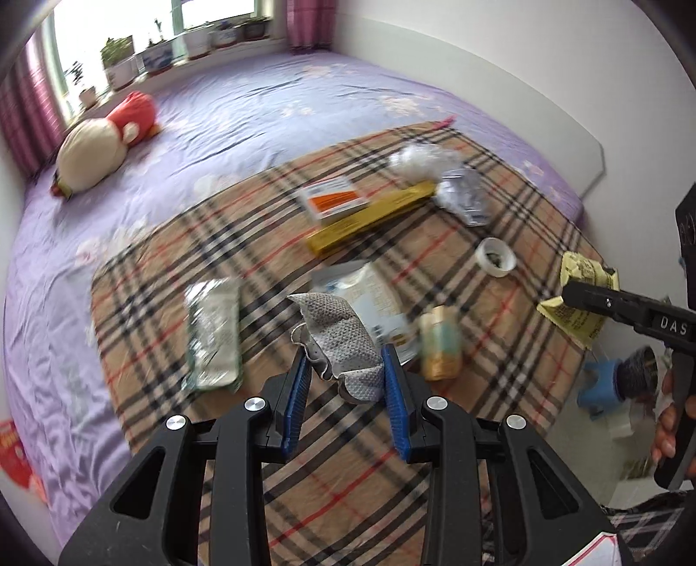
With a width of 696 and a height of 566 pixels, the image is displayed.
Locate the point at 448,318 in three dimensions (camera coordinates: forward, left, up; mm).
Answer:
(175, -71, -22)

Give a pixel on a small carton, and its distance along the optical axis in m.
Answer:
(442, 348), 0.163 m

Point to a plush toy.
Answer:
(105,144)

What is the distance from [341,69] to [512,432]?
168.1 cm

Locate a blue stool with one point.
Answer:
(598, 383)

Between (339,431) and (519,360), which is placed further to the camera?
(519,360)

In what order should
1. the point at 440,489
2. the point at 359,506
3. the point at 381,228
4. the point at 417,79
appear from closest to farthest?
the point at 440,489, the point at 359,506, the point at 381,228, the point at 417,79

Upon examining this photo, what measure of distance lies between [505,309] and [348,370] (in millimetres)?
176

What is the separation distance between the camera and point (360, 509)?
0.13 meters

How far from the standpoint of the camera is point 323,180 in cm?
27.4

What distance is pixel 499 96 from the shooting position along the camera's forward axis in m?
0.84

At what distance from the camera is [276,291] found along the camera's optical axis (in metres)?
0.20

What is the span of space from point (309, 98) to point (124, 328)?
1.12 metres

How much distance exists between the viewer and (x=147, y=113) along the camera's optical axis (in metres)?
0.65

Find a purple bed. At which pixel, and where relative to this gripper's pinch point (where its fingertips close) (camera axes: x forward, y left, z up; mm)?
(261,105), offset (735, 345, 774)

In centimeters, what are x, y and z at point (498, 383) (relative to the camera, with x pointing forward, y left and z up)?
(17.6, -12.0, -7.6)

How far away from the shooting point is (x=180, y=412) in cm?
14.8

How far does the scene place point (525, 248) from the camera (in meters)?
0.25

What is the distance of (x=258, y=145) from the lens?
704 mm

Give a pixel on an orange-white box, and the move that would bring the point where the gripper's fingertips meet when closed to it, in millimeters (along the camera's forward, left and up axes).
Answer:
[333, 198], offset (104, 12, 115)

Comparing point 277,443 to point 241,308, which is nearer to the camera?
point 277,443

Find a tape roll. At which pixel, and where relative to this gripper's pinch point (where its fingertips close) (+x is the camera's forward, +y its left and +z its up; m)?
(496, 257), offset (0.108, -0.151, 0.065)

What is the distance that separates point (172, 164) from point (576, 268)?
3.131ft
